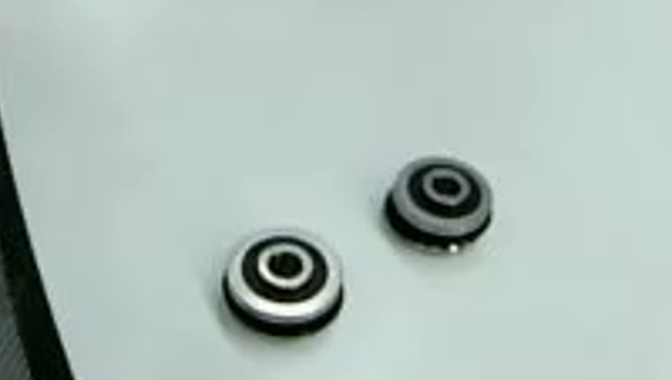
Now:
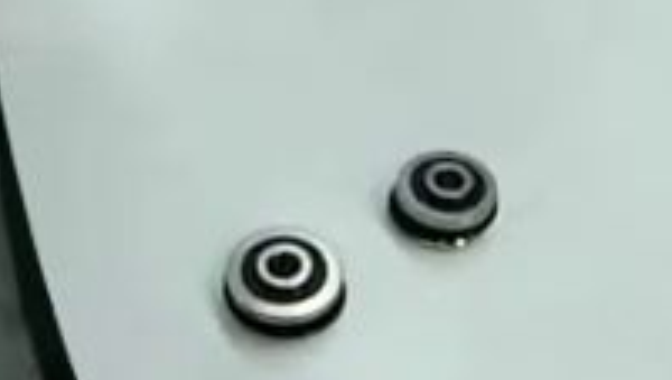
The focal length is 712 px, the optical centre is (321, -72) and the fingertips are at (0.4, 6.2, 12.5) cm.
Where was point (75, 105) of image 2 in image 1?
[68, 97]
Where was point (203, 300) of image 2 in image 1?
[201, 298]
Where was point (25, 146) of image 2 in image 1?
[18, 136]
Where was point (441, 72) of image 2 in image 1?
[434, 80]
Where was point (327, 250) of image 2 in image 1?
[327, 252]
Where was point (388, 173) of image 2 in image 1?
[385, 177]
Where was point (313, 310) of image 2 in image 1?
[313, 311]
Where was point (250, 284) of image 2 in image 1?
[251, 282]
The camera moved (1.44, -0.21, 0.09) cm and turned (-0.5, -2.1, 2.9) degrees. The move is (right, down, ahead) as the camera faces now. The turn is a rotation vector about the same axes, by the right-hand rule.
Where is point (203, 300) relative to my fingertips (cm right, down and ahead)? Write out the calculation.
Match in image 1: (201, 298)
Lens distortion: large, but it mostly cancels out here
Without the rotation = (201, 298) rotated by (0.5, 2.1, -2.9) degrees = (247, 293)
Parallax in x = 247 - 203 = 44 px
Pixels from centre = 247 - 321 = -74 px
Depth = (focal length * move right - pixels from centre * move ahead) / parallax = (712 * 1.44 - (-74) * 0.09) / 44 = (1025.28 - (-6.66)) / 44 = 1031.94 / 44 = 23.5 cm
Right of the camera ≈ -4.4 cm
Down from the camera ≈ 13.7 cm
Offset = (right, down, depth) - fingertips = (-4.4, 13.7, 23.5) - (0.4, 6.2, 12.5) = (-4.8, 7.5, 11.0) cm
Would closing now pinch that exact spot? no
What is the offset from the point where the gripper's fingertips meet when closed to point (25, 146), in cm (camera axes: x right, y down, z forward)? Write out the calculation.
Match in image 1: (18, 136)
Lens distortion: large, but it mostly cancels out here
Without the rotation = (18, 136) rotated by (0.5, 2.1, -2.9) degrees = (60, 140)
Parallax in x = 60 - 25 = 35 px
Pixels from centre = 60 - 321 = -261 px
Depth = (focal length * move right - pixels from centre * move ahead) / parallax = (712 * 1.44 - (-261) * 0.09) / 35 = (1025.28 - (-23.49)) / 35 = 1048.77 / 35 = 30.0 cm
Right of the camera ≈ -13.8 cm
Down from the camera ≈ 10.1 cm
Offset = (right, down, depth) - fingertips = (-13.8, 10.1, 30.0) - (0.4, 6.2, 12.5) = (-14.2, 3.9, 17.5) cm
Would closing now pinch that exact spot? no
